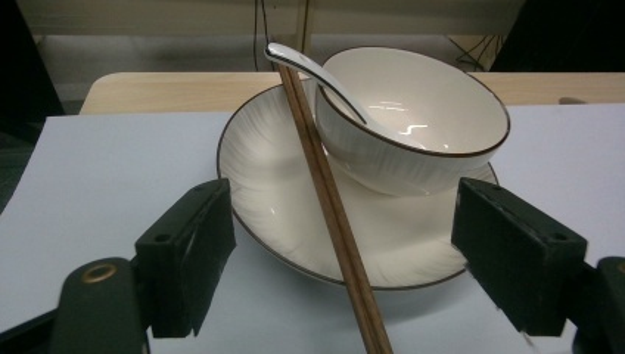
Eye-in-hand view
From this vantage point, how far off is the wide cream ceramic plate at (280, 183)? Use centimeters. ~21.5 centimeters
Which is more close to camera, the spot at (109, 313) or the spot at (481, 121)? The spot at (109, 313)
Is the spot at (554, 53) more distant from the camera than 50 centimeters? Yep
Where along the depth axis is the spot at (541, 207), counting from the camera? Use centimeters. ~23.8 centimeters
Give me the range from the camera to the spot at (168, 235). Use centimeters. ~6.5 centimeters
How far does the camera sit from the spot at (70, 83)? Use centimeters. ~121.1 centimeters
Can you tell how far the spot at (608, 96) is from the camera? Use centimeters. ~40.6 centimeters
